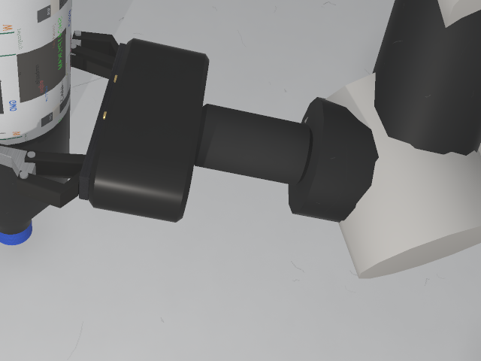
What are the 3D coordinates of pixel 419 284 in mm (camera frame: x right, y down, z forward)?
(157, 91, 535)

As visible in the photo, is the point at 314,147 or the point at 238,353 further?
the point at 238,353

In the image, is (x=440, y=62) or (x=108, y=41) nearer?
(x=440, y=62)

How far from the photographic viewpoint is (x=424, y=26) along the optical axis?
0.35m

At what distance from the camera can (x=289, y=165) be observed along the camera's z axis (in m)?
0.39

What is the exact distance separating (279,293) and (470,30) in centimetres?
27.2

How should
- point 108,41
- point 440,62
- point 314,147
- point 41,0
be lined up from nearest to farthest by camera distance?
point 41,0, point 440,62, point 314,147, point 108,41

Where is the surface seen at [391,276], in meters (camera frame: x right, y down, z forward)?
(0.133, 0.084, 0.536)

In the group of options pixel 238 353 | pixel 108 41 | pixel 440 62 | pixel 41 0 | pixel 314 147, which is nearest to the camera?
pixel 41 0

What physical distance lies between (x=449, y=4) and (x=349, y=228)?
0.15m

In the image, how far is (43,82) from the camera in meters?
0.34

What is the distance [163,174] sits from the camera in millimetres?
350

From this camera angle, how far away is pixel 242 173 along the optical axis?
0.40 m

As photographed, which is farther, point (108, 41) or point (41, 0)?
point (108, 41)

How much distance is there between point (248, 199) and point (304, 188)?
0.523ft

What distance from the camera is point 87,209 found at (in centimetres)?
53.6

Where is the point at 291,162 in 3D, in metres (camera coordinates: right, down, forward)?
(0.033, -0.012, 0.393)

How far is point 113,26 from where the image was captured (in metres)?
0.61

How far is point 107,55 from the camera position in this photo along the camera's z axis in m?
0.42

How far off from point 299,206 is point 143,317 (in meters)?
0.19

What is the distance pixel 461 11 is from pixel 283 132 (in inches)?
4.97

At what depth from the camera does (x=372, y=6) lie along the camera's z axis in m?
0.64

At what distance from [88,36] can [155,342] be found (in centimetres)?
24.7
